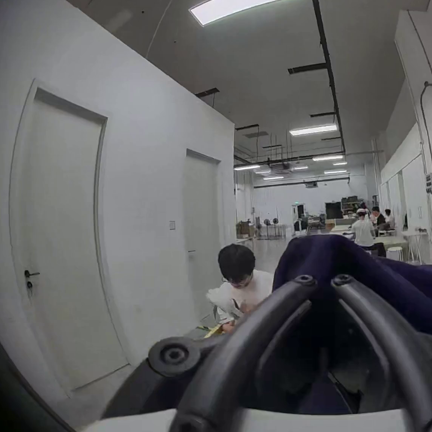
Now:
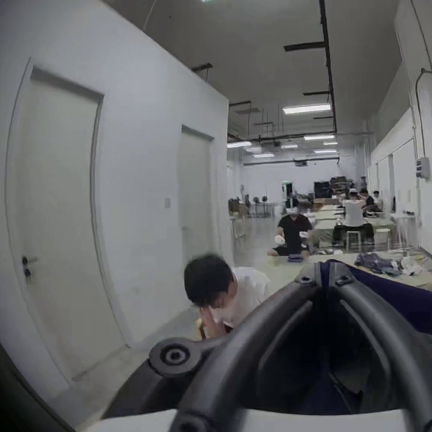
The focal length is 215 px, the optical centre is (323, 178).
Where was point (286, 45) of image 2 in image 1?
[289, 67]
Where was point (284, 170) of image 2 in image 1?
[295, 191]
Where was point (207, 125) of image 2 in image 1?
[212, 149]
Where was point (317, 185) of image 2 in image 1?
[328, 205]
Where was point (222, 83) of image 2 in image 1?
[229, 108]
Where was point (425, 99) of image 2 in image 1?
[430, 113]
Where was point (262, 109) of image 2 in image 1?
[270, 132]
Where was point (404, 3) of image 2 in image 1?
[403, 18]
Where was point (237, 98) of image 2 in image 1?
[244, 122]
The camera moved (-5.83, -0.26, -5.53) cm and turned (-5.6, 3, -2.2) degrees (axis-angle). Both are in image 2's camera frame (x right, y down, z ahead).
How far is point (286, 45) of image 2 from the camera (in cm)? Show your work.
In image 1: (289, 67)
Lens distortion: too large to triangulate
Estimated depth ≈ 498.6 cm
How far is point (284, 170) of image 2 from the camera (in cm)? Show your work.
In image 1: (295, 191)
Lens distortion: small
Without the rotation = (295, 191) rotated by (5.6, -3, 2.2) degrees = (283, 169)
Shift in x = 283 - 284 = -1 px, too small to triangulate
Estimated depth ≈ 803.6 cm
